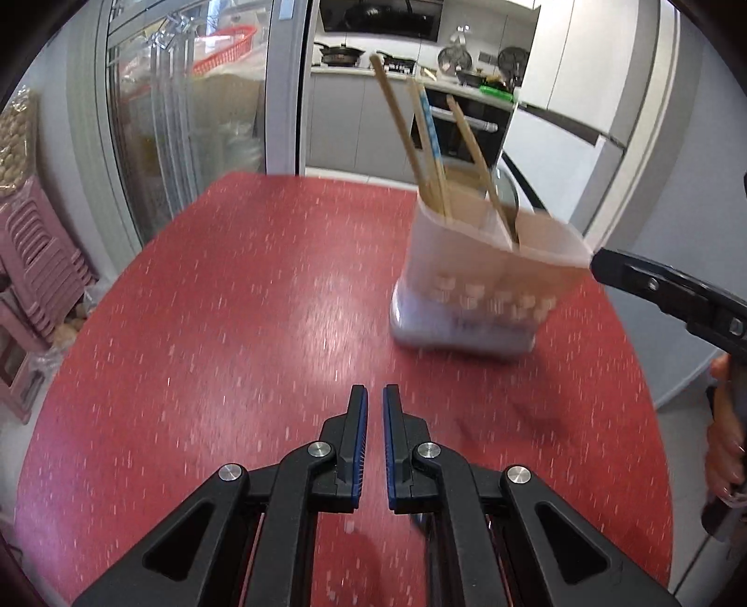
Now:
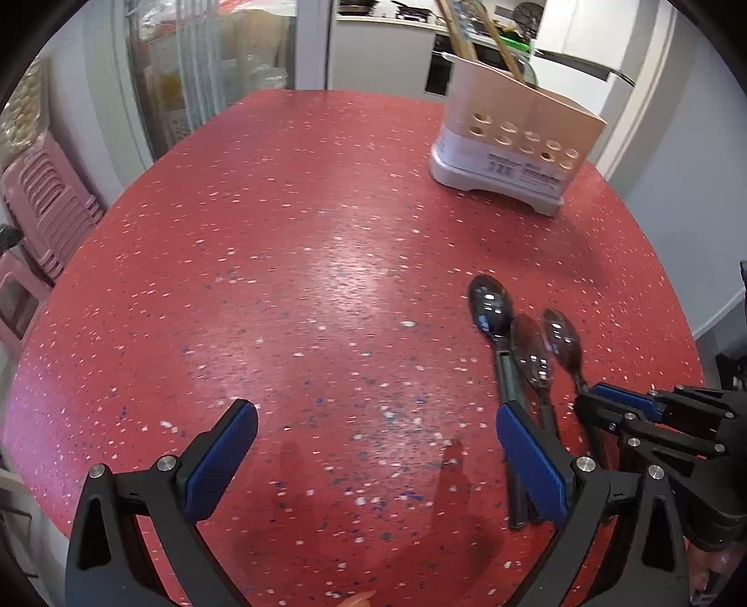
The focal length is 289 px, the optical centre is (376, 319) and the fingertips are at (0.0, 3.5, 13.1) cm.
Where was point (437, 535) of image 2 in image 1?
out of view
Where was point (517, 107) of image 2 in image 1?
[485, 267]
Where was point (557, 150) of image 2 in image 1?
[531, 301]
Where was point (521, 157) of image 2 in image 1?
[488, 316]
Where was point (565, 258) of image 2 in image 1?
[528, 414]
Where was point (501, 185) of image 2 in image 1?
[464, 343]
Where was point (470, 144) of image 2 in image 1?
[432, 307]
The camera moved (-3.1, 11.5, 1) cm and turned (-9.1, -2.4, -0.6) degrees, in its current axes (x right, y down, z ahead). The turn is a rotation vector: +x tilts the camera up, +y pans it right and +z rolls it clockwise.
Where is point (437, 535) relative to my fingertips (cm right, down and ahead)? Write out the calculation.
In image 1: out of view, so can't triangulate
Depth ~ 11.1 cm
Right of the camera ~ 3.0 cm
Down from the camera ~ 10.7 cm
Offset = (right, down, depth) - fingertips = (3.0, 10.7, 11.1) - (0.0, 3.5, 13.1) = (3.0, 7.2, -2.0) cm
Between the fingers? no
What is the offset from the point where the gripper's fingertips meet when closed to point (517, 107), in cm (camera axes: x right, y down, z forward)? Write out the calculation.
In image 1: (485, 267)
Lens distortion: too large to triangulate
Depth ~ 17.3 cm
Right of the camera ~ 11.9 cm
Down from the camera ~ -17.9 cm
Offset = (right, down, depth) - fingertips = (11.9, -17.9, 17.3) - (0.0, 3.5, 13.1) = (11.9, -21.4, 4.2) cm
Between the fingers? no
